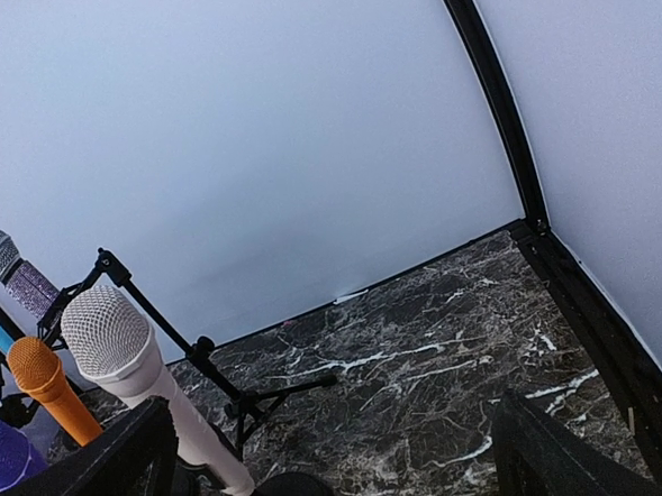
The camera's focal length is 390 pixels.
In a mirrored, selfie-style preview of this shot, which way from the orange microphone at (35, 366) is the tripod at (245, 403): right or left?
Left
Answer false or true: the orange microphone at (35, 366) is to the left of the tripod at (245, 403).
True
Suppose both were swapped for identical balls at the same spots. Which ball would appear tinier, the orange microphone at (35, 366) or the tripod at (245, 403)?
The tripod
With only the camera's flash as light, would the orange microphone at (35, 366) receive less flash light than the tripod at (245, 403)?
No
